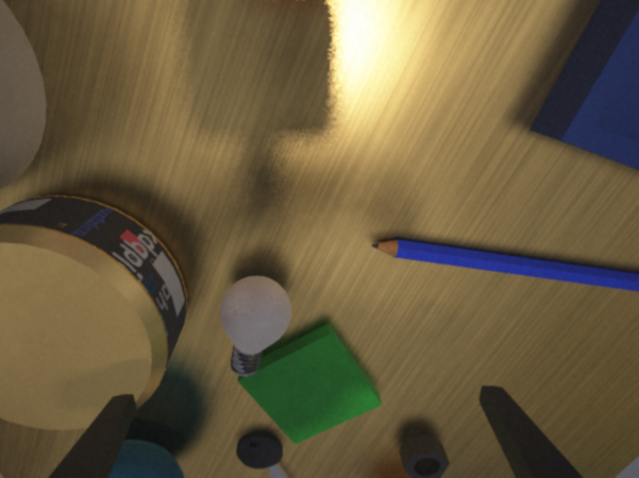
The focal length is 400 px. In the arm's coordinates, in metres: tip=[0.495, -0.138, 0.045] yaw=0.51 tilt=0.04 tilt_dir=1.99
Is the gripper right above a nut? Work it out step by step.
Nut: at (422, 449)
Going straight down, the gripper lands at: (303, 299)
Gap right in the picture ≈ 0.055 m
Gap up in the picture ≈ -0.082 m
Picture right, in the arm's axes = (cos(yaw), sin(yaw)) = (cos(0.51), sin(0.51)) = (0.873, 0.488)
Picture up, in the arm's axes = (-sin(yaw), cos(yaw)) = (-0.488, 0.873)
Move = gap right · picture right + gap up · picture up = 0.055 · (0.873, 0.488) + (-0.082) · (-0.488, 0.873) = (0.088, -0.045) m
Target = tip + move = (0.495, -0.138) + (0.088, -0.045) = (0.583, -0.183) m
Distance to move = √(0.088² + (-0.045)²) = 0.099 m
Lined up (within 0.02 m)? 0.099 ≥ 0.02, so no
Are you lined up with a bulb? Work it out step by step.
Bulb: at (253, 320)
Going straight down, the gripper lands at: (303, 299)
Gap right in the picture ≈ -0.018 m
Gap up in the picture ≈ 0.009 m, after correcting for the viewing angle (in raw pixels, the point is below the landing spot)
Picture right, in the arm's axes = (cos(yaw), sin(yaw)) = (cos(0.51), sin(0.51)) = (0.873, 0.488)
Picture up, in the arm's axes = (-sin(yaw), cos(yaw)) = (-0.488, 0.873)
Move = gap right · picture right + gap up · picture up = -0.018 · (0.873, 0.488) + 0.009 · (-0.488, 0.873) = (-0.020, -0.001) m
Target = tip + move = (0.495, -0.138) + (-0.020, -0.001) = (0.475, -0.139) m
Distance to move = √((-0.020)² + (-0.001)²) = 0.02002 m
Lined up (within 0.02 m)? 0.02002 ≥ 0.02, so no
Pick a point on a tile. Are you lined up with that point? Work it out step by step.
Tile: at (312, 386)
Going straight down, the gripper lands at: (303, 299)
Gap right in the picture ≈ 0.002 m
Gap up in the picture ≈ -0.041 m
Picture right, in the arm's axes = (cos(yaw), sin(yaw)) = (cos(0.51), sin(0.51)) = (0.873, 0.488)
Picture up, in the arm's axes = (-sin(yaw), cos(yaw)) = (-0.488, 0.873)
Move = gap right · picture right + gap up · picture up = 0.002 · (0.873, 0.488) + (-0.041) · (-0.488, 0.873) = (0.022, -0.035) m
Target = tip + move = (0.495, -0.138) + (0.022, -0.035) = (0.517, -0.173) m
Distance to move = √(0.022² + (-0.035)²) = 0.041 m
Lined up (within 0.02 m)? 0.041 ≥ 0.02, so no
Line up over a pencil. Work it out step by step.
Pencil: at (509, 265)
Going straight down, the gripper lands at: (303, 299)
Gap right in the picture ≈ 0.079 m
Gap up in the picture ≈ 0.018 m
Picture right, in the arm's axes = (cos(yaw), sin(yaw)) = (cos(0.51), sin(0.51)) = (0.873, 0.488)
Picture up, in the arm's axes = (-sin(yaw), cos(yaw)) = (-0.488, 0.873)
Move = gap right · picture right + gap up · picture up = 0.079 · (0.873, 0.488) + 0.018 · (-0.488, 0.873) = (0.060, 0.054) m
Target = tip + move = (0.495, -0.138) + (0.060, 0.054) = (0.555, -0.084) m
Distance to move = √(0.060² + 0.054²) = 0.081 m
Lined up before the move (within 0.02 m)? 0.081 ≥ 0.02, so no
